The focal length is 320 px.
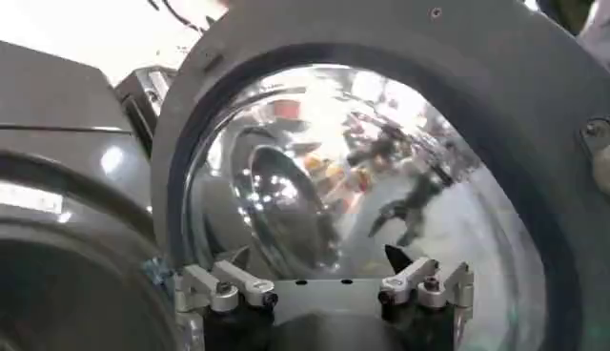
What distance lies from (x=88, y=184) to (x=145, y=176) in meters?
0.08

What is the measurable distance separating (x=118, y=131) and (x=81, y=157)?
0.270 feet

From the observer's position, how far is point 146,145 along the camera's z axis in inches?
24.61

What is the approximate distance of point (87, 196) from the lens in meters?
0.46

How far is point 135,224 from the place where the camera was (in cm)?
48.7

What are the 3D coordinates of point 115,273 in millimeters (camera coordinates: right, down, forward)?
(-276, 136, 454)

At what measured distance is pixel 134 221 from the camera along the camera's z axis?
1.595ft

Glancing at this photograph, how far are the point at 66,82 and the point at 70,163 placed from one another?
15.5 centimetres

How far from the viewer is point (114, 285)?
455 millimetres

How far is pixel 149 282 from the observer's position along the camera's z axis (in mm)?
469

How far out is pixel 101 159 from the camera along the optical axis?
1.569 feet

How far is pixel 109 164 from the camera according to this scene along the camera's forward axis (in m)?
0.48

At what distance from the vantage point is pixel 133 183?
1.628 ft

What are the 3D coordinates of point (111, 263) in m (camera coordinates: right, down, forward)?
(-0.282, 0.122, 0.452)

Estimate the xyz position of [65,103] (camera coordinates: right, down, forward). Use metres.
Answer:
(-0.375, -0.118, 0.486)
